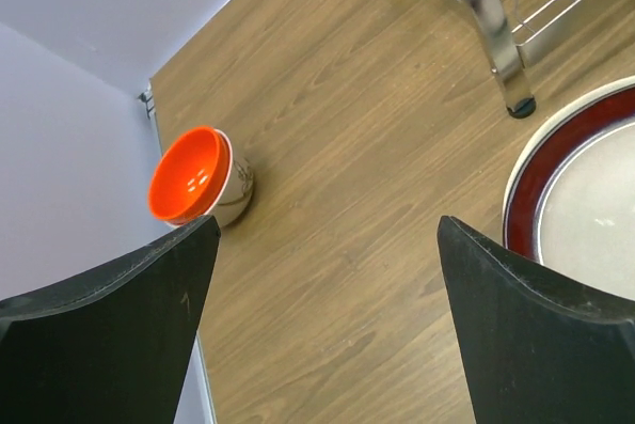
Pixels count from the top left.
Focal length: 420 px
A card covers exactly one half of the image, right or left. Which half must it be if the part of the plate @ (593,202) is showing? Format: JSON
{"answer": "left"}

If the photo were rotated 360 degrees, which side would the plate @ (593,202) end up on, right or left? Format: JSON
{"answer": "right"}

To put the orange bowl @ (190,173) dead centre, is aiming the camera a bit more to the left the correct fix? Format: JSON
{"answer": "yes"}

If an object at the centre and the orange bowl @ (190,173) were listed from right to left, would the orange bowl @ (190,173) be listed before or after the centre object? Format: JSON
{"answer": "after"}

